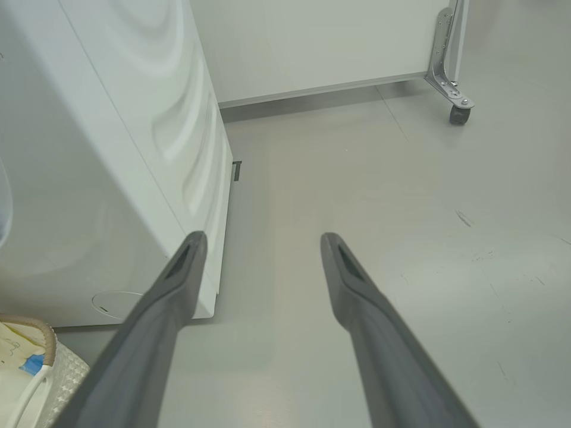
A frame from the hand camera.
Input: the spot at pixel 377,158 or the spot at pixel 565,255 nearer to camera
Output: the spot at pixel 565,255
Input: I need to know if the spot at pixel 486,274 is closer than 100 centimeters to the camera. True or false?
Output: true
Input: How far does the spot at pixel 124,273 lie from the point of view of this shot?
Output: 34.6 centimeters
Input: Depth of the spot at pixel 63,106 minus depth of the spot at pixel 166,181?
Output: -14.8 centimeters
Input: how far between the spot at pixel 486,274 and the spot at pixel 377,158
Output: 34.3 centimeters
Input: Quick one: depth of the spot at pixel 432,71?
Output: 86.0 centimeters
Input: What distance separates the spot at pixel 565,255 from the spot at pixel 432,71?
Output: 58.2 centimeters
